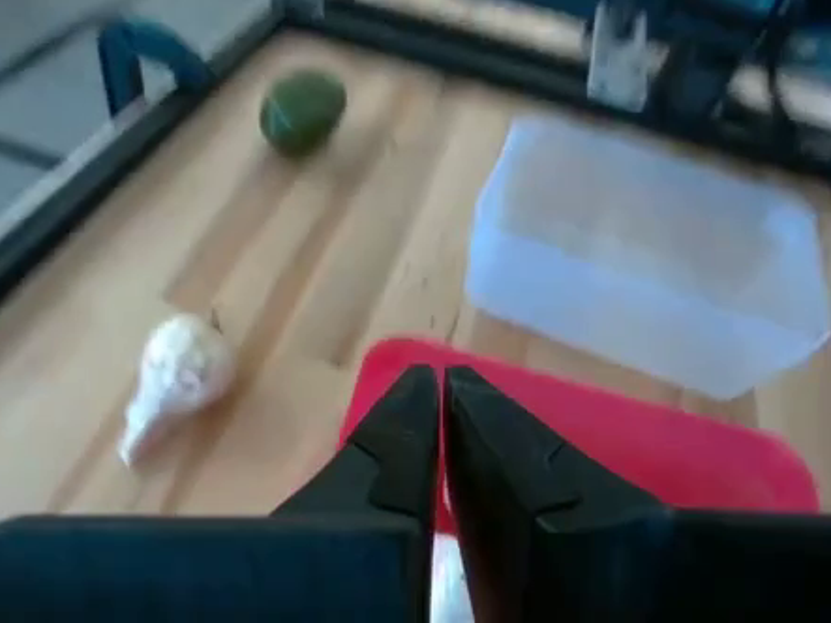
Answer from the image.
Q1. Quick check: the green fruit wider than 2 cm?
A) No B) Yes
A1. B

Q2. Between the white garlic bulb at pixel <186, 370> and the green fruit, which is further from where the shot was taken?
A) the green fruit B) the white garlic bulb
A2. A

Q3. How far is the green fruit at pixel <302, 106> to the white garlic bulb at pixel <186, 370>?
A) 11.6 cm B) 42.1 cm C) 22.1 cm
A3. C

